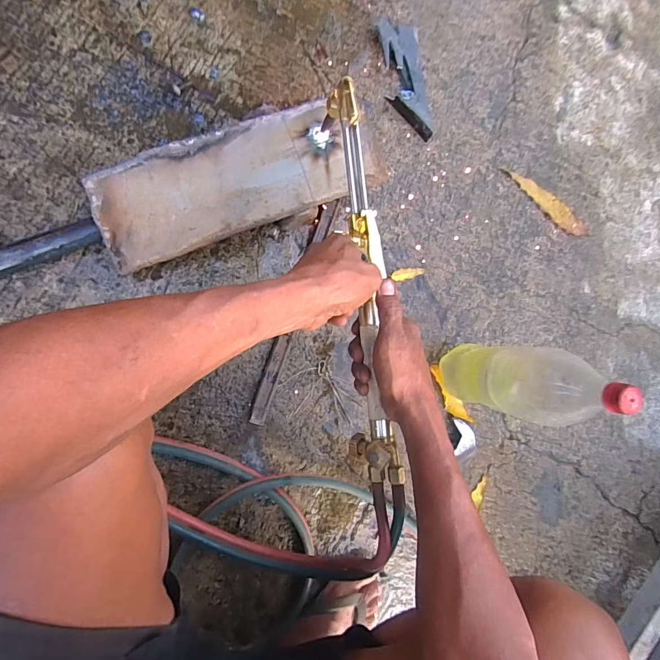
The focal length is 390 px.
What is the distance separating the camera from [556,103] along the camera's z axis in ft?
2.264

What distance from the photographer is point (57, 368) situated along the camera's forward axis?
19.2 cm

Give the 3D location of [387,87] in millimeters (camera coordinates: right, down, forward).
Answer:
(91, -383, 624)

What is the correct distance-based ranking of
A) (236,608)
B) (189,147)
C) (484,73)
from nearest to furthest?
1. (189,147)
2. (236,608)
3. (484,73)

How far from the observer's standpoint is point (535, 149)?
0.685 meters

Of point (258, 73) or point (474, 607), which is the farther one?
point (258, 73)

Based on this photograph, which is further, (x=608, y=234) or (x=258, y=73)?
(x=608, y=234)

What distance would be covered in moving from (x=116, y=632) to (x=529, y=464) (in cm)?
64.0

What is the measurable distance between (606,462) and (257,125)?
0.813m

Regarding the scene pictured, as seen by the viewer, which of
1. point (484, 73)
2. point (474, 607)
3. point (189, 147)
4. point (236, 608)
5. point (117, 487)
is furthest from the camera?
point (484, 73)

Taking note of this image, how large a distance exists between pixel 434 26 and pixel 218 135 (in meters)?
0.414

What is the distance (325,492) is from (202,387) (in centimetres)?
24.6

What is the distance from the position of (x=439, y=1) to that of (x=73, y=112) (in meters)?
0.583

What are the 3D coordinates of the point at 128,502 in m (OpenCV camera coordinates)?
(-0.131, 0.112, 0.256)

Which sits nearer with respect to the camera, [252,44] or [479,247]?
[252,44]

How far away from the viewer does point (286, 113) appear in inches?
20.66

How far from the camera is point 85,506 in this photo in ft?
0.768

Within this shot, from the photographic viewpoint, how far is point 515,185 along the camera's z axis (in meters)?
0.679

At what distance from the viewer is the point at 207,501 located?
0.559m

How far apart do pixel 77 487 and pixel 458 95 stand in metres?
0.735

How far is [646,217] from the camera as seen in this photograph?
729mm

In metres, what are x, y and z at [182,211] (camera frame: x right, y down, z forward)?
(-0.190, -0.152, 0.510)

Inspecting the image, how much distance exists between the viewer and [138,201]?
49.9 cm
